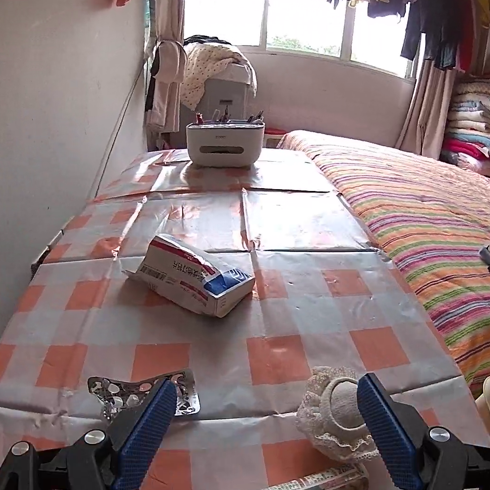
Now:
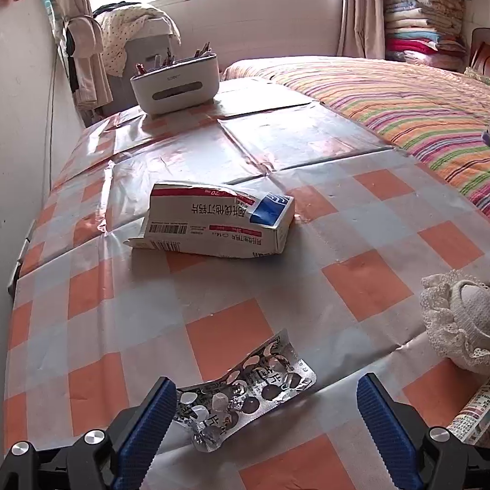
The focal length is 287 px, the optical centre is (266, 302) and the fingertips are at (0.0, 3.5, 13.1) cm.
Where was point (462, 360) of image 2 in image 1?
[310, 438]
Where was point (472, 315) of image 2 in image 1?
[333, 405]
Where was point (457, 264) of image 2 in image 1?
[373, 366]
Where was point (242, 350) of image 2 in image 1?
[163, 375]
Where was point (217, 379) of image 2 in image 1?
[133, 383]
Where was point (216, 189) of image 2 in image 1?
[192, 255]
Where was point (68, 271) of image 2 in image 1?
[78, 275]
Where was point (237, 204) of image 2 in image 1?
[201, 271]
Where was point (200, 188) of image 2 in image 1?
[183, 250]
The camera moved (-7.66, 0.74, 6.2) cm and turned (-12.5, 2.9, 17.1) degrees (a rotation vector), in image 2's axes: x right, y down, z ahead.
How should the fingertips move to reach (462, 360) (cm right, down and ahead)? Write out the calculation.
Match in image 1: (310, 438)
Lens distortion: too large to triangulate
Depth ≈ 14.2 cm
Right of the camera ≈ 11.8 cm
Down from the camera ≈ 3.5 cm
From the fingertips = (right, down, depth) − fingertips = (11.8, 3.5, 14.2) − (0.0, 3.5, 13.1) = (11.8, 0.0, 1.1) cm
Is that point where the fingertips would close? no
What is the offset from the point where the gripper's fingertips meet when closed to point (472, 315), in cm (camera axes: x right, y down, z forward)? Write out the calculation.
Match in image 1: (333, 405)
Lens distortion: too large to triangulate
Depth ≈ 14.6 cm
Right of the camera ≈ 12.8 cm
Down from the camera ≈ 0.8 cm
From the fingertips = (right, down, depth) − fingertips = (12.8, 0.8, 14.6) − (0.0, 3.5, 13.1) = (12.8, -2.7, 1.5) cm
Is that point where the fingertips would close? no
